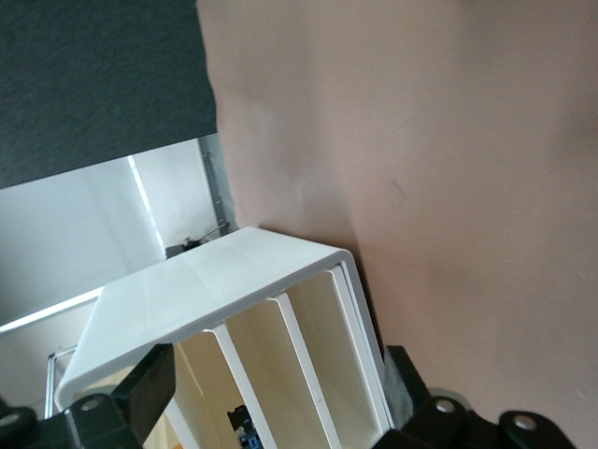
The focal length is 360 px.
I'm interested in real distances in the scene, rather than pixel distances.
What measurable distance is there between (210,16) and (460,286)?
0.52 meters

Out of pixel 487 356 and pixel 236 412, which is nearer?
pixel 487 356

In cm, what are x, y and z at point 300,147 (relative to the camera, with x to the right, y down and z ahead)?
(-0.2, -9.5, 42.6)

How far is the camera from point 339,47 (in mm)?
300

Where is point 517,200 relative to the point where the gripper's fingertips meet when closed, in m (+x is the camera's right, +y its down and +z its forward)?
(0.133, -0.078, 0.041)

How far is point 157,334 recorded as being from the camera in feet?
1.07

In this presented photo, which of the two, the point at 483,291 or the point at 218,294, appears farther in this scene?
the point at 218,294

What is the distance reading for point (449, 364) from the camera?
31.2cm

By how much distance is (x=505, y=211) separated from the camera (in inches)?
8.42

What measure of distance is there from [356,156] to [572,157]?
0.18 metres

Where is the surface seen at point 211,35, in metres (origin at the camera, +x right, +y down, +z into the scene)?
(-0.142, -0.303, 0.564)

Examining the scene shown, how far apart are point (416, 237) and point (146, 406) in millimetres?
232

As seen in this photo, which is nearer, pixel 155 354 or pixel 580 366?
pixel 155 354

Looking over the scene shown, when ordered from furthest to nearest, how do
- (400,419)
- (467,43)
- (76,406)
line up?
(467,43)
(400,419)
(76,406)

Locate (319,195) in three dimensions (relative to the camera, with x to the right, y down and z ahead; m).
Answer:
(0.020, -0.038, 0.427)

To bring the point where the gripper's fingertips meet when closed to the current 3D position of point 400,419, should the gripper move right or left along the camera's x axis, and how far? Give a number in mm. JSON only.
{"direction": "right", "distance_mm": 44}

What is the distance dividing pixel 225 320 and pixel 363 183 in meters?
0.18

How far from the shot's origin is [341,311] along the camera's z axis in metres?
0.41

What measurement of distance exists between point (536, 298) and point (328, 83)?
24.0 centimetres

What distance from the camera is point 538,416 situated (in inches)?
3.80

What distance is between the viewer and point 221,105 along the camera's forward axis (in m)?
0.64

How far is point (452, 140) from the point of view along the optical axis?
0.757 ft

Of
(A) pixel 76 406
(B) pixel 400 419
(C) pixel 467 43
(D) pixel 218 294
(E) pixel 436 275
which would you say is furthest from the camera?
(D) pixel 218 294

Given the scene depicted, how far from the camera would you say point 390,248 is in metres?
0.33

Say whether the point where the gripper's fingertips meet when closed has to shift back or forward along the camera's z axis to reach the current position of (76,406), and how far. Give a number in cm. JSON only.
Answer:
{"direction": "back", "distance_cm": 6.1}

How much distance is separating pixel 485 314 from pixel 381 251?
113 mm

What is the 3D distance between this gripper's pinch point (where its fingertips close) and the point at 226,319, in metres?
0.19
